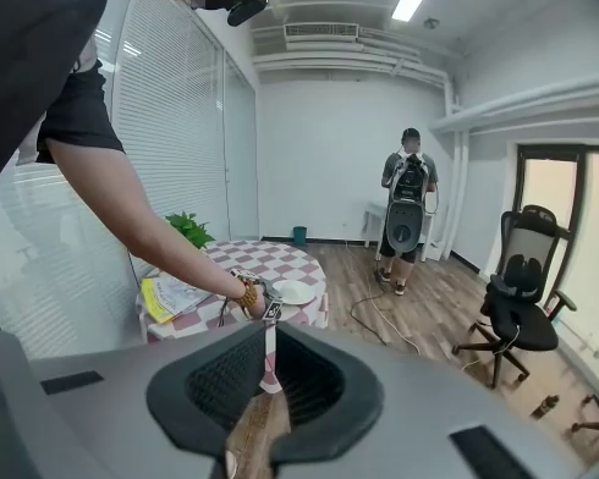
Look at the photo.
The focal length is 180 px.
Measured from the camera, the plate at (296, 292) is 0.6 meters away.
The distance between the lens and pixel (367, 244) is 3.1 meters.
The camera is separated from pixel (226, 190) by 1.7 meters.
